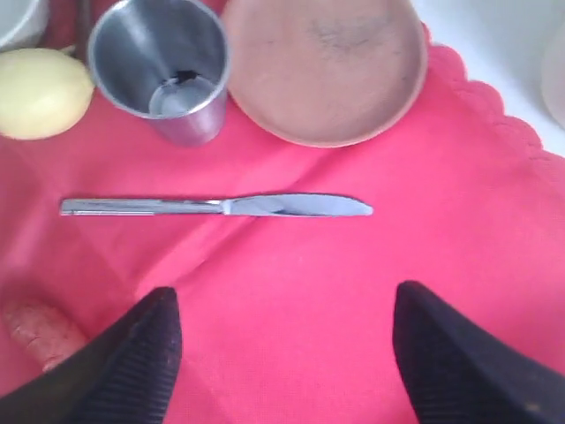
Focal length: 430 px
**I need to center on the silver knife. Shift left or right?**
Left

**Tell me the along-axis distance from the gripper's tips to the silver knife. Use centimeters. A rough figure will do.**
18 centimeters

